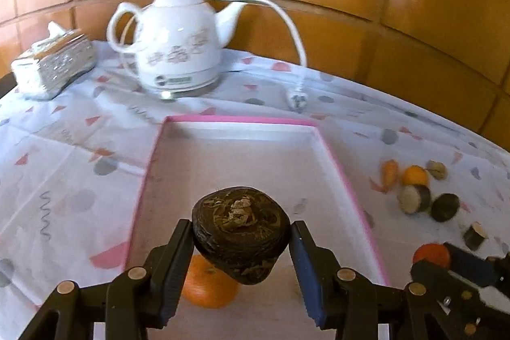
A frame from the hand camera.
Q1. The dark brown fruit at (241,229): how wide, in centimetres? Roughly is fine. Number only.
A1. 5

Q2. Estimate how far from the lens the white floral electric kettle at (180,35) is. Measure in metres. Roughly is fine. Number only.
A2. 0.32

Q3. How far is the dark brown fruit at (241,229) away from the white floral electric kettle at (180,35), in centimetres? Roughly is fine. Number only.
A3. 32

